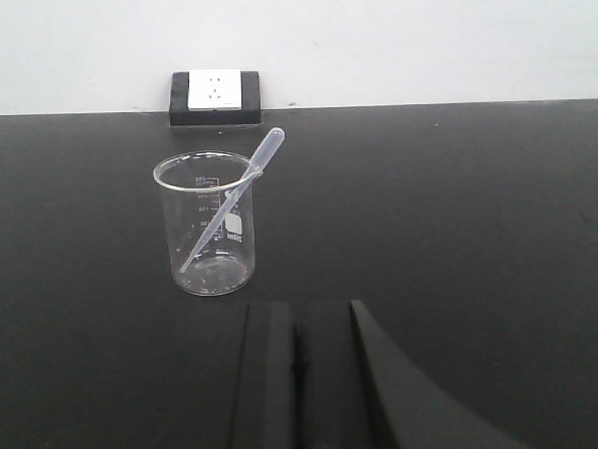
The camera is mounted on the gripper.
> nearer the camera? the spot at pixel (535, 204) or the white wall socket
the spot at pixel (535, 204)
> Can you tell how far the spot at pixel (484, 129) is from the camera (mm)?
about 767 millimetres
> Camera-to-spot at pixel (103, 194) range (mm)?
about 579 millimetres
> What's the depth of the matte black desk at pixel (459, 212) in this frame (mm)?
about 521 millimetres
